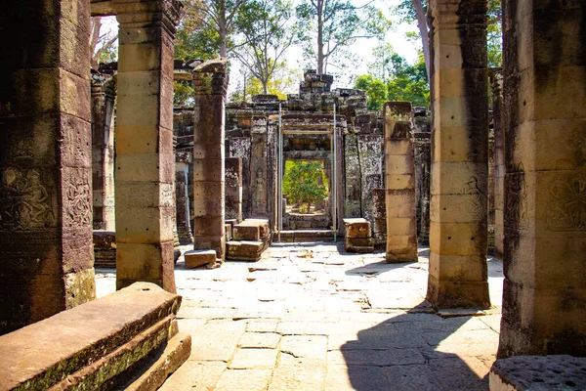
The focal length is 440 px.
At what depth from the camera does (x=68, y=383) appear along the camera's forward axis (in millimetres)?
2270

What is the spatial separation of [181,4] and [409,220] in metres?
6.28

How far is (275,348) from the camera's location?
4199 mm

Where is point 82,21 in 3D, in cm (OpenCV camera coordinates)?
(-181, -150, 382)

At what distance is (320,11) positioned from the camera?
28172 mm

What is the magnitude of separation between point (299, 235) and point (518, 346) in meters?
11.1

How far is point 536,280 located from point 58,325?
313cm

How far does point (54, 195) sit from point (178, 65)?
8107 mm

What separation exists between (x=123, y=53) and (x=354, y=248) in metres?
7.42

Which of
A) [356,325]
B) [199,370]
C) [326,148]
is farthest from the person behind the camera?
[326,148]

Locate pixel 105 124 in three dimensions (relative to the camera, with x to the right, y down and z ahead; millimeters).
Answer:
(-4744, -1796, 11273)

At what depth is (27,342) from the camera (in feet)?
7.80

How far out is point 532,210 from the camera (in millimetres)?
3053

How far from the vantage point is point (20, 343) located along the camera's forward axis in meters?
2.35

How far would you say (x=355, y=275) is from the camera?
8195 millimetres

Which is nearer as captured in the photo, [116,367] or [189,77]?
[116,367]

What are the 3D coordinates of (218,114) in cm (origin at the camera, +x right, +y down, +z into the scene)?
(-160, -173, 953)

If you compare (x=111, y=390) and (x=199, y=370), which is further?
(x=199, y=370)

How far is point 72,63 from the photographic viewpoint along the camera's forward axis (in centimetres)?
368

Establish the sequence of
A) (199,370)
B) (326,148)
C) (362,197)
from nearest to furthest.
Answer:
(199,370), (362,197), (326,148)

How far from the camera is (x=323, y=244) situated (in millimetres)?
13055

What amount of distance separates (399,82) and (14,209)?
81.0 ft
